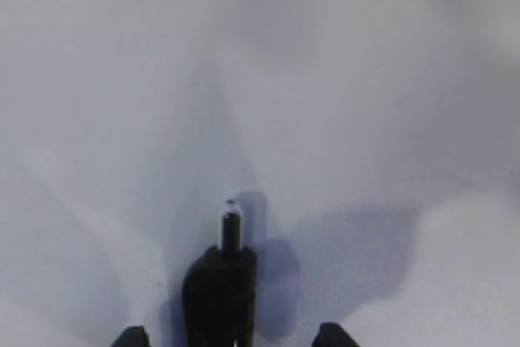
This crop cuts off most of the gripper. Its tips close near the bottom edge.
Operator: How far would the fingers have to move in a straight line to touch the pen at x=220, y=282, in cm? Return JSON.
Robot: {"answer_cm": 1.6}
